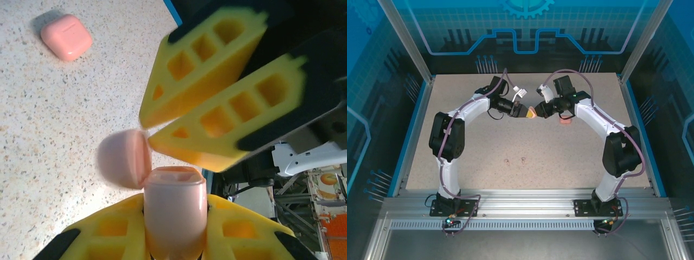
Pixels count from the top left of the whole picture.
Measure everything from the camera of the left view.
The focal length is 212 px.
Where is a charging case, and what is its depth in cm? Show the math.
Location: (174, 222)
Edges: (143, 213), (207, 213)
Size in the image = 207 - 143 = 64 px
Real size ≈ 2.1 cm
Distance = focal length × real size / size in the image = 212 × 2.1 / 64 = 7.0 cm
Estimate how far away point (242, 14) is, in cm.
8.3
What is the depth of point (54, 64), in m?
0.243
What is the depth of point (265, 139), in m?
0.072
